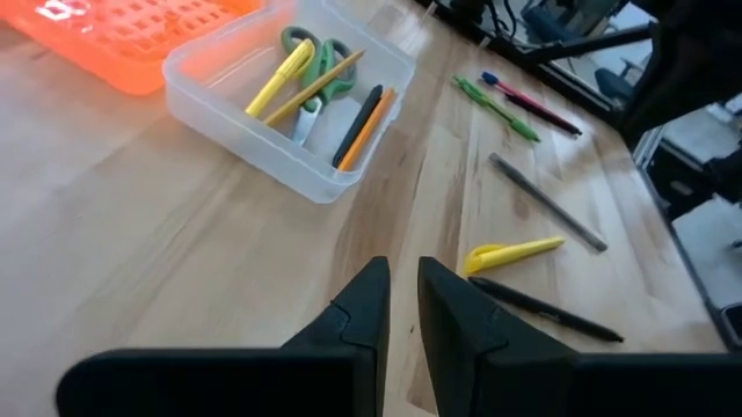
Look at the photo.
- If you read the photo like a line of English text, does the orange tray seen at (117, 36) come before or after the middle?
= before
- After the wrist spins the camera 180 degrees about its viewing axis, where does the orange tray seen at (117, 36) appear, left or right?
= right
- If the green-handled scissors were removed, would the number of items to the right of the gripper, from the camera's view, go down?
= no
